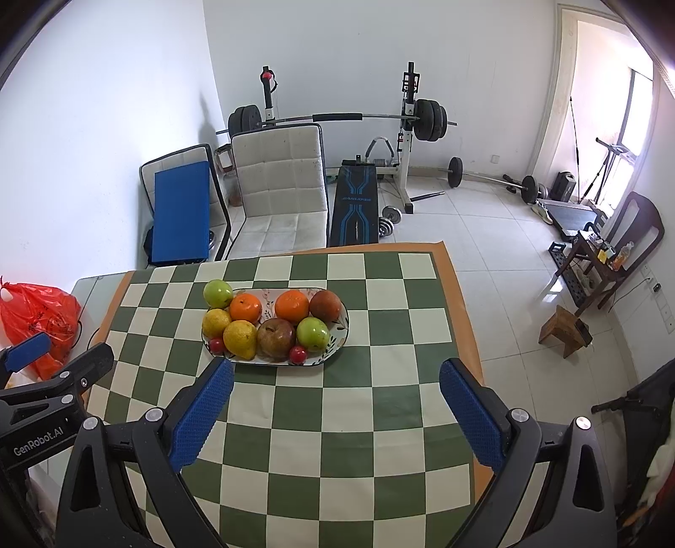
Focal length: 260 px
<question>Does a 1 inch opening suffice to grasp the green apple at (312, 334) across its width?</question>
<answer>no</answer>
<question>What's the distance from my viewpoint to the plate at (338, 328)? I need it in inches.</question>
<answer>about 17.9 inches</answer>
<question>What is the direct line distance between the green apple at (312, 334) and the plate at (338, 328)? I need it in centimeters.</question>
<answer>about 6.3 centimeters</answer>
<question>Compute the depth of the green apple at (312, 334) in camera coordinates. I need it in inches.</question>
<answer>about 16.0 inches</answer>
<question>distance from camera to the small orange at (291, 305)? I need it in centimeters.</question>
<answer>about 44.3 centimeters</answer>
